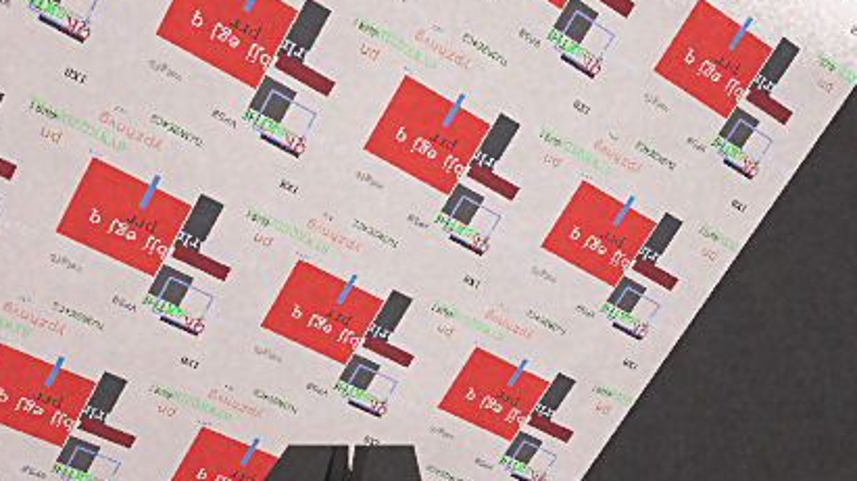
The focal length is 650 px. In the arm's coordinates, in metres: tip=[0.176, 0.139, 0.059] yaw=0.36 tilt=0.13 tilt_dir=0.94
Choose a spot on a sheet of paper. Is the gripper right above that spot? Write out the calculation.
Sheet of paper: at (328, 123)
Where the gripper would land: (353, 269)
Offset right in the picture ≈ -0.007 m
Offset up in the picture ≈ 0.041 m
Picture right, in the arm's axes = (cos(yaw), sin(yaw)) = (cos(0.36), sin(0.36)) = (0.936, 0.352)
Picture up, in the arm's axes = (-sin(yaw), cos(yaw)) = (-0.352, 0.936)
Move = offset right × picture right + offset up × picture up = -0.007 × (0.936, 0.352) + 0.041 × (-0.352, 0.936) = (-0.021, 0.036) m
New position = tip + move = (0.176, 0.139) + (-0.021, 0.036) = (0.155, 0.175) m
Length of the move = √((-0.021)² + 0.036²) = 0.042 m
Lined up (within 0.02 m)? 0.042 ≥ 0.02, so no
